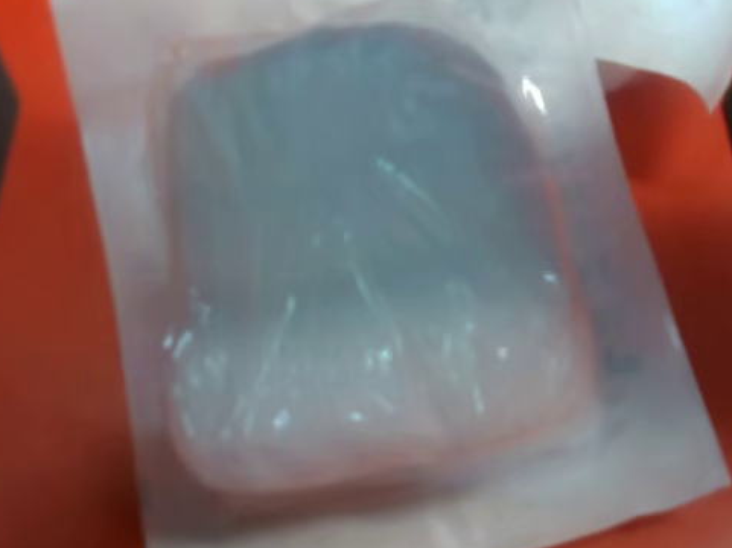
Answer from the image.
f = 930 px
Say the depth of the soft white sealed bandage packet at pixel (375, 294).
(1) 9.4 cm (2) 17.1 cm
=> (1)
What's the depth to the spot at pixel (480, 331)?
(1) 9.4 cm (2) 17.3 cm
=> (1)
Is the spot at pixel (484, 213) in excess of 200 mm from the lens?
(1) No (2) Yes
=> (1)
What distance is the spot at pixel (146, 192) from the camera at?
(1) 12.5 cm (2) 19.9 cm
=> (1)
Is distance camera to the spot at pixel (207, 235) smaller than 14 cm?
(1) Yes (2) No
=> (1)
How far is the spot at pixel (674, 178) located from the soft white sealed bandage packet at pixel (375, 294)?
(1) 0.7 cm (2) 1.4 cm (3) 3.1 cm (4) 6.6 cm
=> (4)
